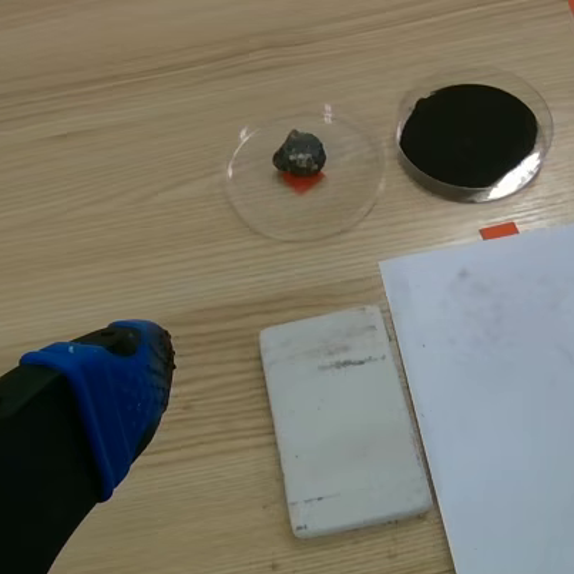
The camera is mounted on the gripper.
Prompt: How long is the white slab located at column 351, row 462 at its longest point?
Response: I make the white slab located at column 351, row 462 about 10.1 centimetres.

